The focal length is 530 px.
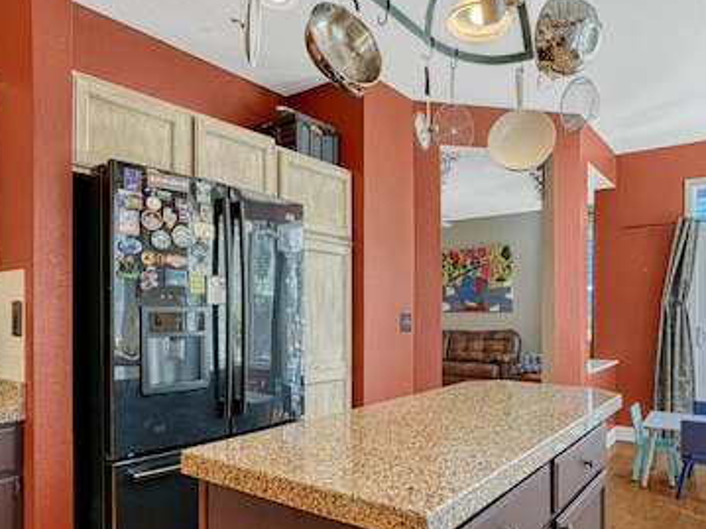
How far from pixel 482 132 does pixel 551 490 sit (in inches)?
119

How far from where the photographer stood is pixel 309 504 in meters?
0.95

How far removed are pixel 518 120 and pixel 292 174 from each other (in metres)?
1.40

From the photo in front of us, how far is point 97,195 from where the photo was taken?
2.09 metres

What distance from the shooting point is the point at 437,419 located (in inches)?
59.9

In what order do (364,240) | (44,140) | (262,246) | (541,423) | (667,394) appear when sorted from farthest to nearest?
(667,394)
(364,240)
(262,246)
(44,140)
(541,423)

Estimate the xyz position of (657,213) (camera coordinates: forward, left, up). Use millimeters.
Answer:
(4497, -2763, 463)

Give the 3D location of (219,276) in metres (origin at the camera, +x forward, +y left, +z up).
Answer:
(2.26, 0.53, -0.06)

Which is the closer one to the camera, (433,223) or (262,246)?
(262,246)

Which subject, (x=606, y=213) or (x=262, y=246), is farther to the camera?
(x=606, y=213)

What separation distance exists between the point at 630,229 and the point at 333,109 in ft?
9.80

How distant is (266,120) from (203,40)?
0.63 metres

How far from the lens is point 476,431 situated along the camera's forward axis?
1344 millimetres

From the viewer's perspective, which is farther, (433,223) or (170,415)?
(433,223)

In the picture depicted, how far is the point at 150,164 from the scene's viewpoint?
8.33 ft

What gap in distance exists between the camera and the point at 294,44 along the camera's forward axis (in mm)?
3047

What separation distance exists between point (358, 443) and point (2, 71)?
1.98 m

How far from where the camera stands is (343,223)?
3.29 metres

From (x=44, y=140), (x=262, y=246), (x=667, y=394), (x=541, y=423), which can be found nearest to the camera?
(x=541, y=423)

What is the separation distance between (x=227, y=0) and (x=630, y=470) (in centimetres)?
404

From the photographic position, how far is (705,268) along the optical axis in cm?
422

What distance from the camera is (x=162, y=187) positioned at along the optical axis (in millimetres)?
2138

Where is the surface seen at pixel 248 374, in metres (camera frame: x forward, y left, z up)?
(2.34, 0.43, -0.48)
